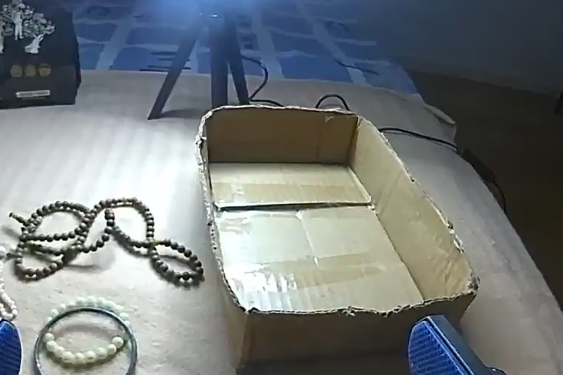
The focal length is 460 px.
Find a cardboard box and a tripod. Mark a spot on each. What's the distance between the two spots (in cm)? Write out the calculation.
Cardboard box: pixel (330, 247), depth: about 38.3 cm
Tripod: pixel (218, 23), depth: about 48.3 cm
Offset across the image: about 24.8 cm
Depth offset = 48.3 - 38.3 = 10.0 cm
Distance = sqrt(offset across the image^2 + depth offset^2) = sqrt(24.8^2 + 10.0^2) = 26.7 cm
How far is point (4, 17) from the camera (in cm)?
53.2
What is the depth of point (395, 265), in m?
0.362
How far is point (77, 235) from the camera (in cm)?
37.7
